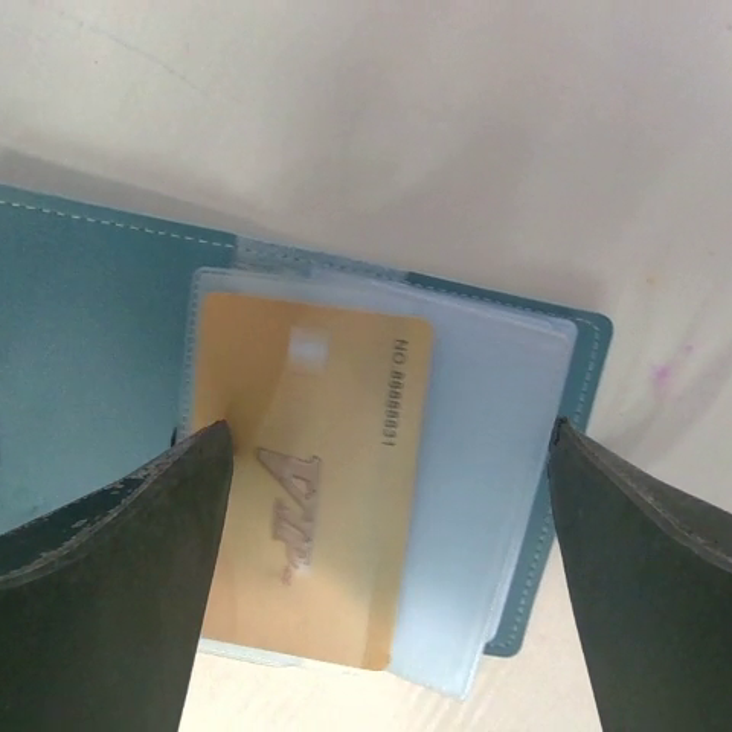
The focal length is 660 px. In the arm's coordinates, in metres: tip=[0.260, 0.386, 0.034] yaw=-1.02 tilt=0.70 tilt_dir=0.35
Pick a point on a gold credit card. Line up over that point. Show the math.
Gold credit card: at (316, 458)
Where the gripper would land: (383, 429)
Gap right in the picture ≈ -0.016 m
Gap up in the picture ≈ -0.007 m
Picture right, in the arm's axes = (cos(yaw), sin(yaw)) = (cos(-1.02), sin(-1.02)) = (0.523, -0.852)
Picture up, in the arm's axes = (-sin(yaw), cos(yaw)) = (0.852, 0.523)
Move = gap right · picture right + gap up · picture up = -0.016 · (0.523, -0.852) + (-0.007) · (0.852, 0.523) = (-0.014, 0.010) m
Goal = tip + move = (0.260, 0.386) + (-0.014, 0.010) = (0.246, 0.396) m
Length of the move = √((-0.014)² + 0.010²) = 0.017 m
Already lined up (within 0.02 m)? 0.017 < 0.02, so yes
